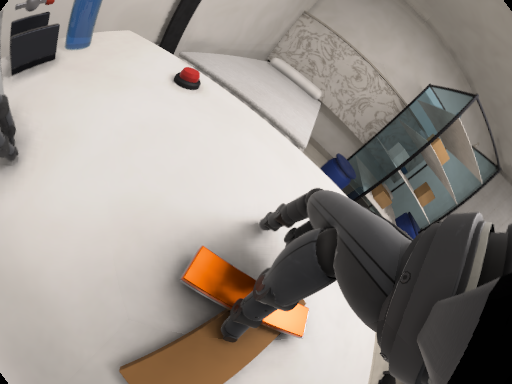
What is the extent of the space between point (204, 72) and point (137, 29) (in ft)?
1.387

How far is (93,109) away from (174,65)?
25.3 centimetres

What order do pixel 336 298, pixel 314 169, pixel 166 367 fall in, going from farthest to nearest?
pixel 314 169
pixel 336 298
pixel 166 367

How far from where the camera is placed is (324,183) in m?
0.390

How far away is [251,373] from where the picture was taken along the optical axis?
0.367 ft

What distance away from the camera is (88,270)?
0.094 meters

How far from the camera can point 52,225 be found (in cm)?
8.7

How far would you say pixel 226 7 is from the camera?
2.625ft

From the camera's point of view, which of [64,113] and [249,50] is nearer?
[64,113]

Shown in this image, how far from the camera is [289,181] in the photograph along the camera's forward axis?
312 mm

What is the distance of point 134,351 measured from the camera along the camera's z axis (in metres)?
0.080

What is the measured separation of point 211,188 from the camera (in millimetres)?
211

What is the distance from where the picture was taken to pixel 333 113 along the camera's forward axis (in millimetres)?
2337

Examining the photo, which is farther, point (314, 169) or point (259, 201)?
point (314, 169)

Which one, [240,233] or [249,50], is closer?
[240,233]

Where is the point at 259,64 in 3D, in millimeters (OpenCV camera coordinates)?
(32, -1178, 1470)

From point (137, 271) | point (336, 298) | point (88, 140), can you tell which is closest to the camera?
point (137, 271)

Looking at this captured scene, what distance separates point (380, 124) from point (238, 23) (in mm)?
2082

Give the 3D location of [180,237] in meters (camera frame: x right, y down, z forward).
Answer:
(-0.068, 0.041, 0.158)

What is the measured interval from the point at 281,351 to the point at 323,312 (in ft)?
0.268

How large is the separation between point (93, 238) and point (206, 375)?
0.449 feet

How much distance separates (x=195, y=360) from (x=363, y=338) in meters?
0.261

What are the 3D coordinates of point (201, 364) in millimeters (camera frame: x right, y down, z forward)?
(-40, 125, 92)
